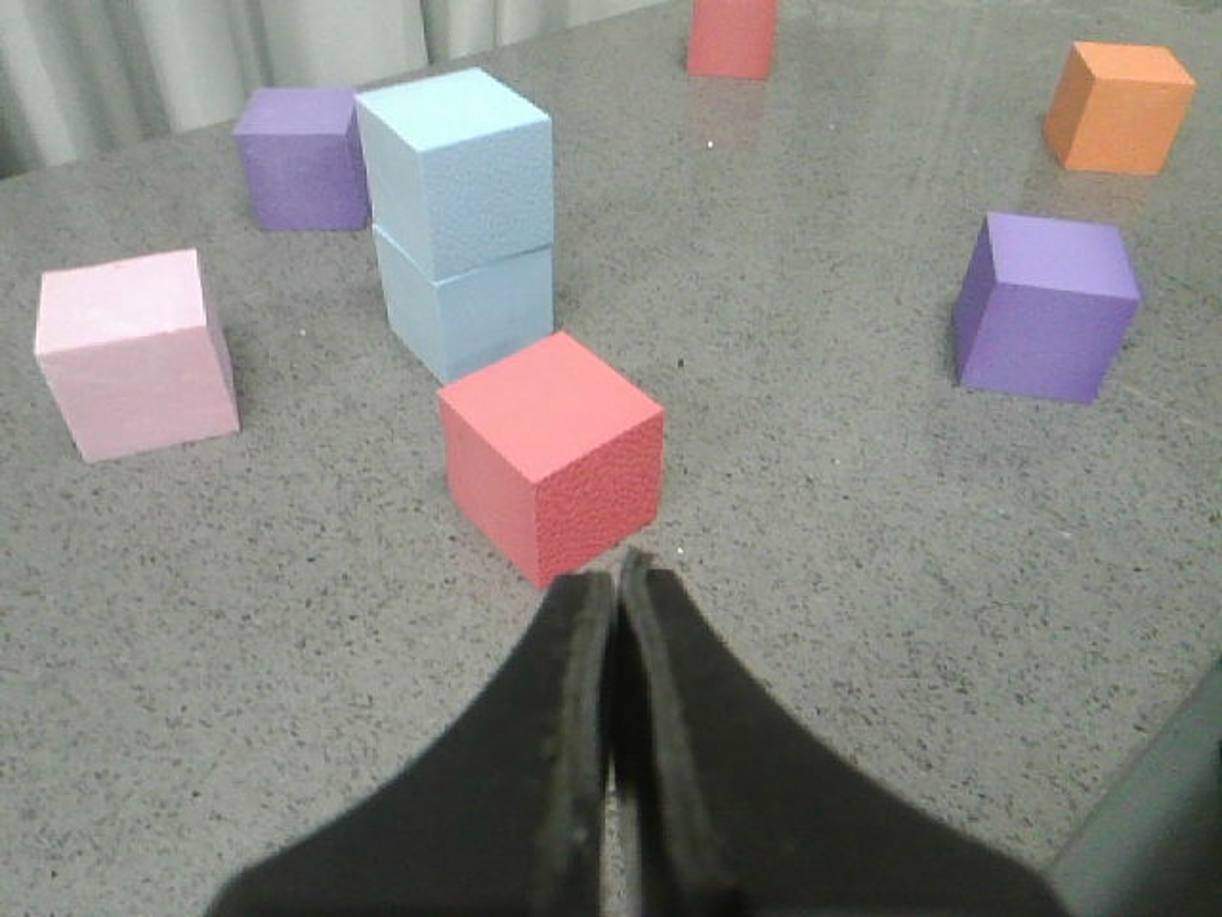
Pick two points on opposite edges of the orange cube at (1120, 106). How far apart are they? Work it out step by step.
Physical span ≈ 8.1 cm
Edge pixels: (1115, 173), (1125, 44)
Apparent span = √((1125 − 1115)² + (173 − 44)²) = 129 px
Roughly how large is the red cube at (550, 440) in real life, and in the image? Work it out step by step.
Physical span ≈ 8.4 cm
Edge pixels: (506, 358), (610, 549)
Apparent span = √((610 − 506)² + (549 − 358)²) = 217 px
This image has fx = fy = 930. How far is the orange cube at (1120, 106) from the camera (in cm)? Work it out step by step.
Depth = focal length × physical span ÷ apparent span = 930 × 8.1 ÷ 129 = 58.4 cm
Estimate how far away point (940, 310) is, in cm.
49.3
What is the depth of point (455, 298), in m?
0.408
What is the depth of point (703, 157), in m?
0.620
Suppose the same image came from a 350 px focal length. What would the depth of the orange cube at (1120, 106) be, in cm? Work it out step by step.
Depth = focal length × physical span ÷ apparent span = 350 × 8.1 ÷ 129 = 22.0 cm
